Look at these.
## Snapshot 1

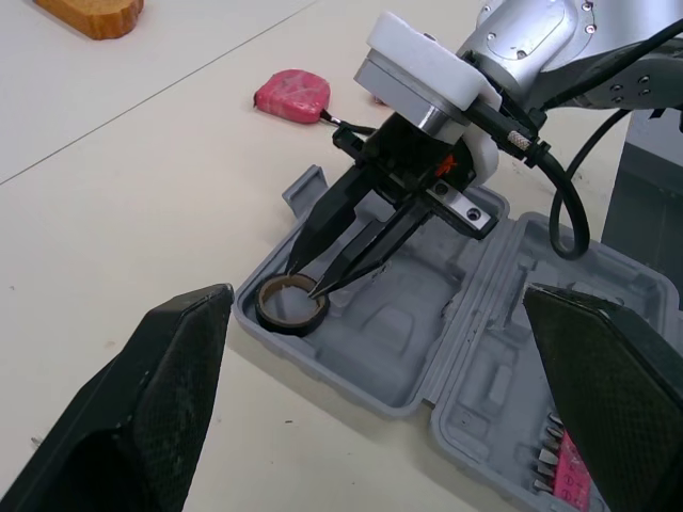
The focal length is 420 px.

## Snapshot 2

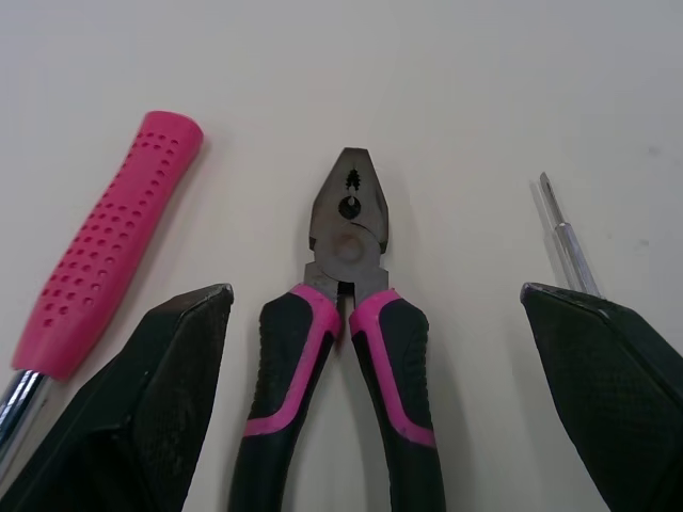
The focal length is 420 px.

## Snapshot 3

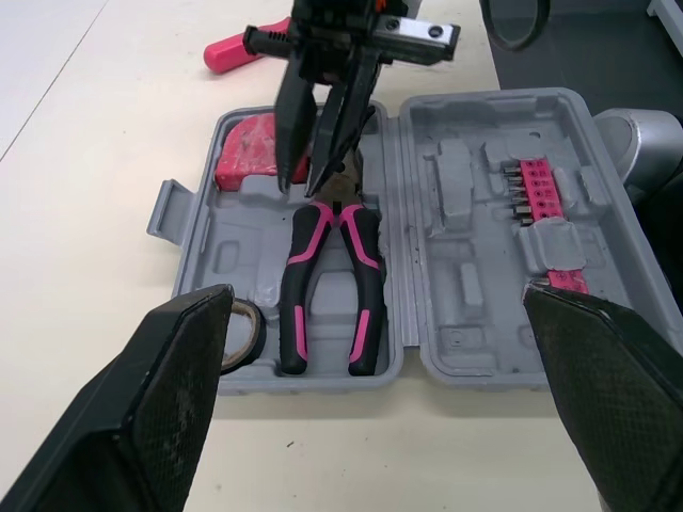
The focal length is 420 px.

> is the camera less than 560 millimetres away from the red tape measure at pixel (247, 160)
yes
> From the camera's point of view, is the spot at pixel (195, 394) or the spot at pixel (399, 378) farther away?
the spot at pixel (399, 378)
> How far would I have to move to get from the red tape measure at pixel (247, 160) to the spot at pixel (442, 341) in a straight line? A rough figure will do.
166 millimetres
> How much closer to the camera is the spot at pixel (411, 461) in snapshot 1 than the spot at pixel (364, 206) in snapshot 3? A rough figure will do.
36 millimetres
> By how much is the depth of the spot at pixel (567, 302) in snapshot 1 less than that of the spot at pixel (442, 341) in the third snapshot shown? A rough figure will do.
117 millimetres
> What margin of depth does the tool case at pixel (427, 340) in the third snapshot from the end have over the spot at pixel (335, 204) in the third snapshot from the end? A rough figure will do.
42 millimetres
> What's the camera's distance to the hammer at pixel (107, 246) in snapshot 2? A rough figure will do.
134 millimetres
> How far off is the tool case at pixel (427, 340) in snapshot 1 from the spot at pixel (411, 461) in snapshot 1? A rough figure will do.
68 millimetres
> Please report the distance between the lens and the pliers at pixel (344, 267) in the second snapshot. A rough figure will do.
133 millimetres
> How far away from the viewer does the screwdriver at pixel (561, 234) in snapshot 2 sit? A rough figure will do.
152 millimetres
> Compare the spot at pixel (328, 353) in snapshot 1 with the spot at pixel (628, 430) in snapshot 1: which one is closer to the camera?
the spot at pixel (628, 430) in snapshot 1
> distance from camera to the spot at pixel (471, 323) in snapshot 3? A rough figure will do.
208 millimetres
